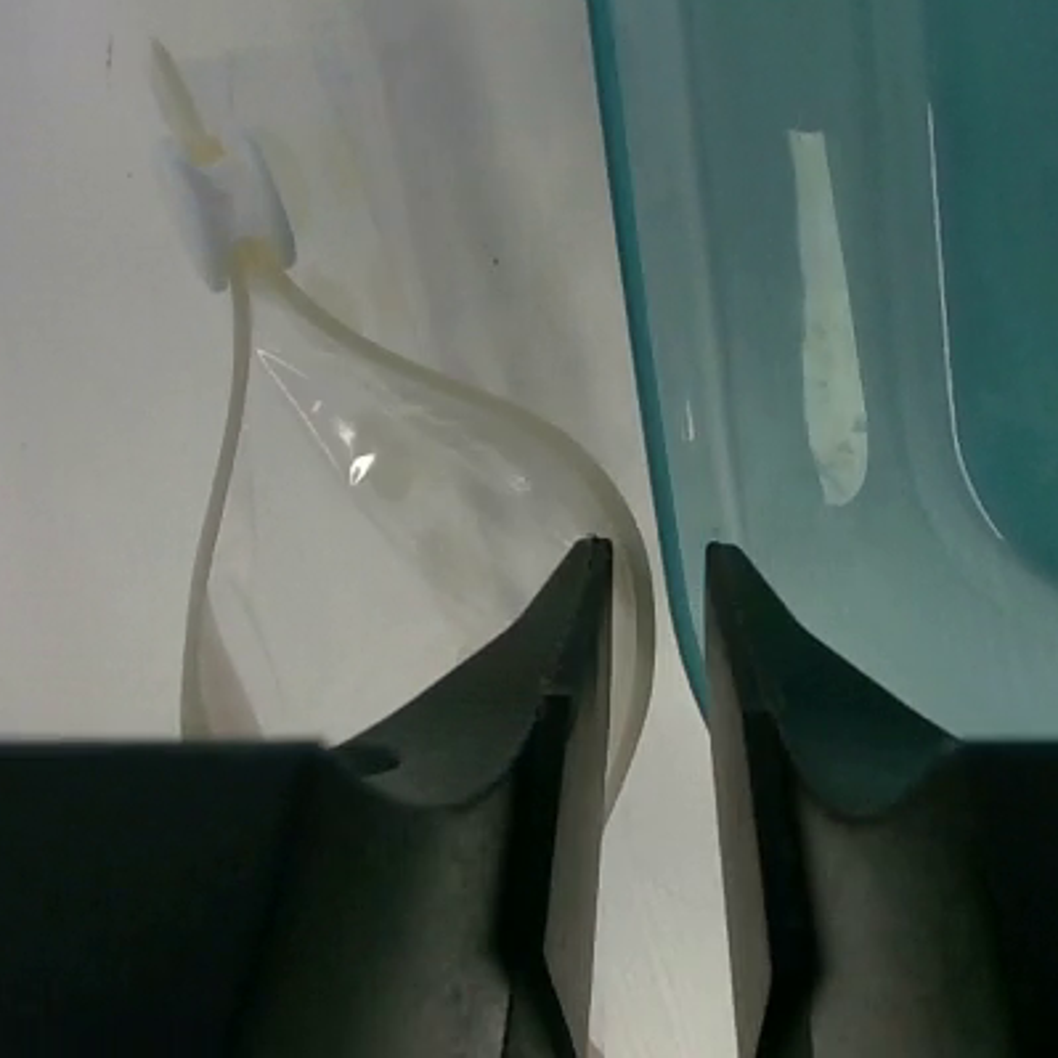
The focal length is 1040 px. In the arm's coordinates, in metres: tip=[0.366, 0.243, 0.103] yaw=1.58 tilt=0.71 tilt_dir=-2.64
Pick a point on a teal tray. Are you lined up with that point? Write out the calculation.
Teal tray: pixel (871, 184)
Going straight down, the gripper lands at: (817, 420)
Offset right in the picture ≈ 0.010 m
Offset up in the picture ≈ 0.052 m
Picture right, in the arm's axes = (cos(yaw), sin(yaw)) = (cos(1.58), sin(1.58)) = (-0.009, 1.000)
Picture up, in the arm's axes = (-sin(yaw), cos(yaw)) = (-1.000, -0.009)
Move = offset right × picture right + offset up × picture up = 0.010 × (-0.009, 1.000) + 0.052 × (-1.000, -0.009) = (-0.052, 0.010) m
New position = tip + move = (0.366, 0.243) + (-0.052, 0.010) = (0.314, 0.253) m
Length of the move = √((-0.052)² + 0.010²) = 0.053 m
Lined up (within 0.02 m)? 0.053 ≥ 0.02, so no
